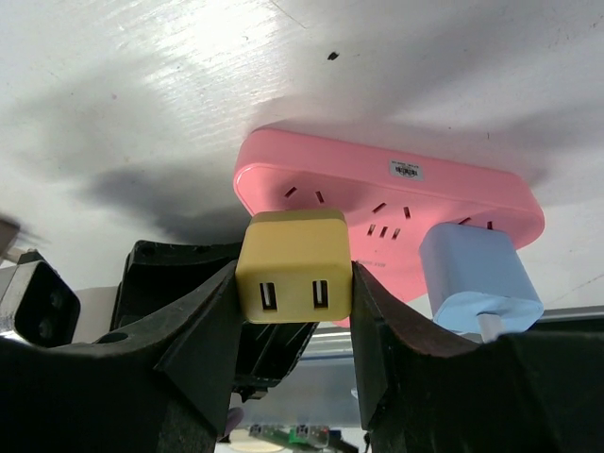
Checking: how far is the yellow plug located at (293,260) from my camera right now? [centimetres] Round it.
It's roughly 13 centimetres from the lens.
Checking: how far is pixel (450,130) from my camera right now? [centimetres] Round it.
It's roughly 17 centimetres from the lens.
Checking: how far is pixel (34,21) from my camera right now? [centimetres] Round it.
It's roughly 15 centimetres from the lens.
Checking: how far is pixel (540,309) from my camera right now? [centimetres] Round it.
It's roughly 15 centimetres from the lens.
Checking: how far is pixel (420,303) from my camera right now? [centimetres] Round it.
It's roughly 32 centimetres from the lens.
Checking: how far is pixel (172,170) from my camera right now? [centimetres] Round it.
It's roughly 21 centimetres from the lens.
